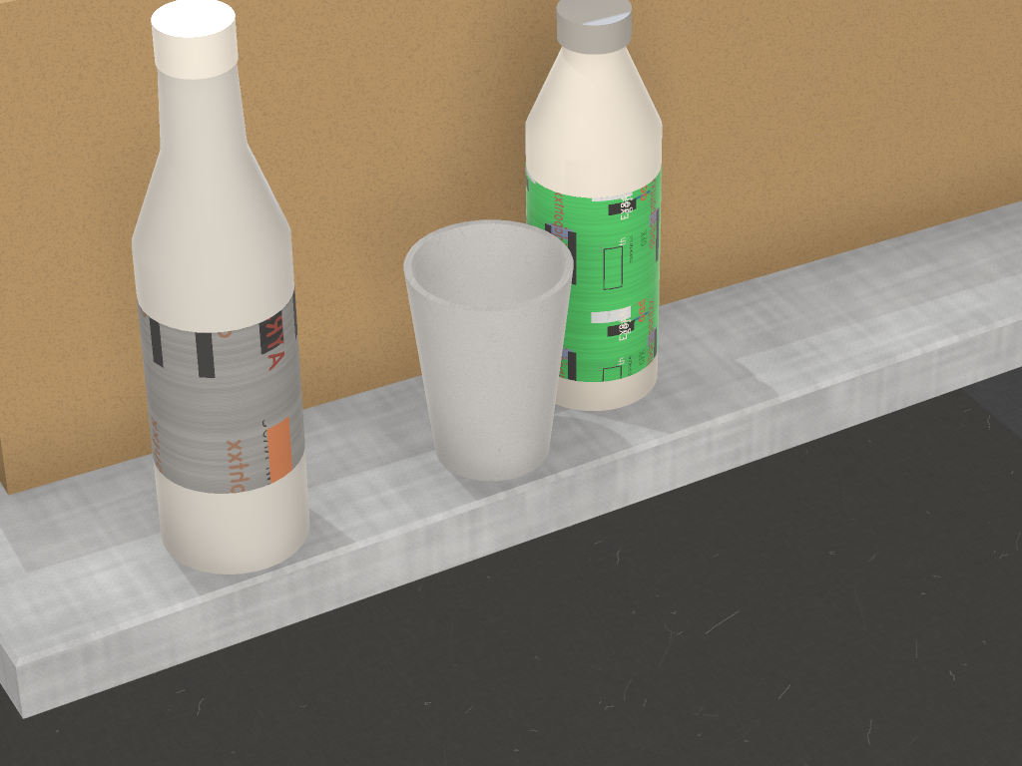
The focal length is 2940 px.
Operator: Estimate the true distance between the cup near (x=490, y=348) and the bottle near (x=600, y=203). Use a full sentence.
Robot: Measured in 3D, the distance from the cup near (x=490, y=348) to the bottle near (x=600, y=203) is 79 millimetres.
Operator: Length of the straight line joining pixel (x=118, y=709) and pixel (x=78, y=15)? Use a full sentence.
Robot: The actual distance between pixel (x=118, y=709) and pixel (x=78, y=15) is close to 1256 millimetres.
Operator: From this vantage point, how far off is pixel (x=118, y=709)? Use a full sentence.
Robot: From the viewpoint of this photo, pixel (x=118, y=709) is 2290 millimetres away.
